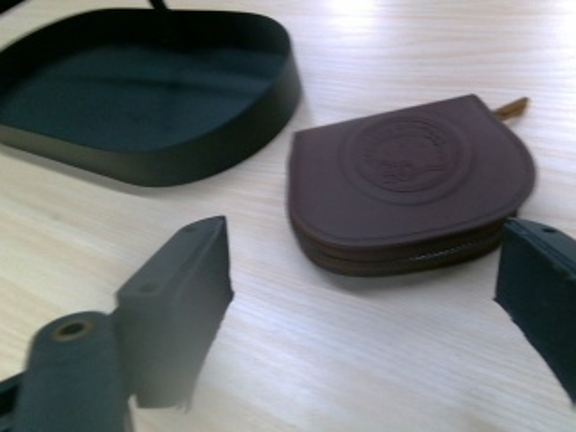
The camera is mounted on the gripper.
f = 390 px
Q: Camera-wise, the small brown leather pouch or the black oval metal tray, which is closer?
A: The small brown leather pouch
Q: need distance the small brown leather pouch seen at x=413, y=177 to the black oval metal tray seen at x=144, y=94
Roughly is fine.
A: 24 centimetres
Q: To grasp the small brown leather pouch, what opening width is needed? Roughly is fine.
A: 10 centimetres
